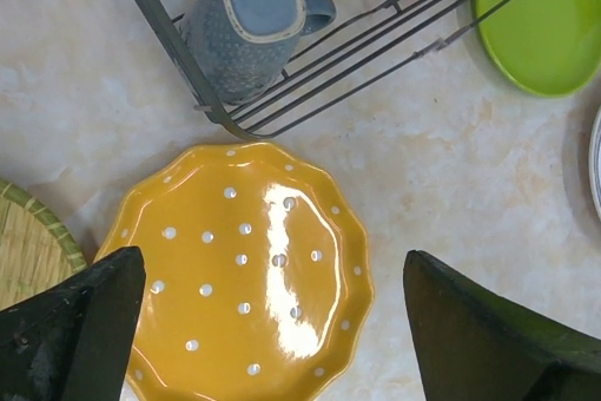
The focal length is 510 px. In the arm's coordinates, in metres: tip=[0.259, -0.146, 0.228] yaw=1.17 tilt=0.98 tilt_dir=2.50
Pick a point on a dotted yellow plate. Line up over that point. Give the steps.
Dotted yellow plate: at (242, 224)
Spot straight below the gripper: (169, 247)
Offset right in the image ≈ 0.050 m
Offset up in the image ≈ 0.016 m
Image right, in the arm's axes = (cos(yaw), sin(yaw)) = (cos(1.17), sin(1.17)) = (0.390, 0.921)
Image up, in the arm's axes = (-sin(yaw), cos(yaw)) = (-0.921, 0.390)
Move = offset right × image right + offset up × image up = 0.050 × (0.390, 0.921) + 0.016 × (-0.921, 0.390) = (0.005, 0.052) m
Goal = tip + move = (0.259, -0.146) + (0.005, 0.052) = (0.264, -0.094) m
Distance to move = √(0.005² + 0.052²) = 0.052 m
Lined up already (within 0.02 m)? 0.052 ≥ 0.02, so no
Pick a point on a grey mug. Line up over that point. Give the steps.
Grey mug: at (252, 14)
Spot straight below the gripper: (169, 247)
Offset right in the image ≈ 0.024 m
Offset up in the image ≈ 0.118 m
Image right, in the arm's axes = (cos(yaw), sin(yaw)) = (cos(1.17), sin(1.17)) = (0.390, 0.921)
Image up, in the arm's axes = (-sin(yaw), cos(yaw)) = (-0.921, 0.390)
Move = offset right × image right + offset up × image up = 0.024 × (0.390, 0.921) + 0.118 × (-0.921, 0.390) = (-0.099, 0.068) m
Goal = tip + move = (0.259, -0.146) + (-0.099, 0.068) = (0.160, -0.078) m
Distance to move = √((-0.099)² + 0.068²) = 0.120 m
Lined up already (within 0.02 m)? 0.120 ≥ 0.02, so no
